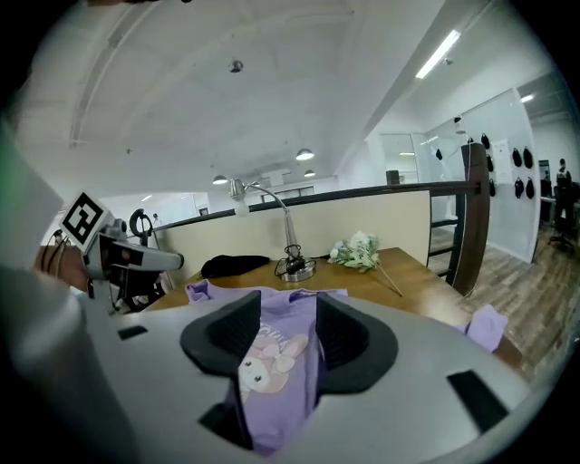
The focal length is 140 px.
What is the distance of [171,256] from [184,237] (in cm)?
78.9

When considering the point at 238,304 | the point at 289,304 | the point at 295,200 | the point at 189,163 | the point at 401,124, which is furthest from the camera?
the point at 189,163

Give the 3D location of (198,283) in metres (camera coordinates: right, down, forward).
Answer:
(-0.287, 0.180, 0.370)

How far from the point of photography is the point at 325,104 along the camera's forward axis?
251.5 cm

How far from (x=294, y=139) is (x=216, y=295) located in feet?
15.21

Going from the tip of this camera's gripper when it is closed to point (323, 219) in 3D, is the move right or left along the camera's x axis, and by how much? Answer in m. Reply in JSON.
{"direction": "right", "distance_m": 0.156}

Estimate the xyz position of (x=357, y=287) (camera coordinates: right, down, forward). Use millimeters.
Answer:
(201, 180, 359)

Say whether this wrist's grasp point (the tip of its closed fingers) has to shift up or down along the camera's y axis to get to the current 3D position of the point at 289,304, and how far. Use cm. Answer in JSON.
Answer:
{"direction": "down", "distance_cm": 14.1}

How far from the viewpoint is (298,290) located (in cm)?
35.3

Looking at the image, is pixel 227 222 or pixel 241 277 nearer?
pixel 241 277

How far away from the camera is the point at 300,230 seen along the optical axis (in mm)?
605

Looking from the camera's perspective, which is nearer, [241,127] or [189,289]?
[189,289]

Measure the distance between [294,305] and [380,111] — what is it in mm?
2560

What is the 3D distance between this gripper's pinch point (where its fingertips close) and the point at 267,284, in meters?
0.40

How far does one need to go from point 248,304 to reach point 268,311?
274 mm

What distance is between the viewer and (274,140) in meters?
3.82

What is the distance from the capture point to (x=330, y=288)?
15.03 inches

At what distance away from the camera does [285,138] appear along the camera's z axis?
377.1cm

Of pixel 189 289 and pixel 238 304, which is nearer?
pixel 238 304

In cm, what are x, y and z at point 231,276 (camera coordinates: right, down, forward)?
(-25.4, 22.0, 55.4)

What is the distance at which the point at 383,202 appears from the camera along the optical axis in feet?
1.70

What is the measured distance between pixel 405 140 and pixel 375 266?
3.87 meters

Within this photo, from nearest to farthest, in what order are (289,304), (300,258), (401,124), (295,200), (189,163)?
(289,304) < (300,258) < (295,200) < (401,124) < (189,163)

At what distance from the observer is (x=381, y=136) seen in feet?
8.27

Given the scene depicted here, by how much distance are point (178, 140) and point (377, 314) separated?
4376 mm

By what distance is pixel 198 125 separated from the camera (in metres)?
2.39

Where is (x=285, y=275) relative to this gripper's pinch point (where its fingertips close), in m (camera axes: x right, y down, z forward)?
(-0.008, 0.121, 0.359)
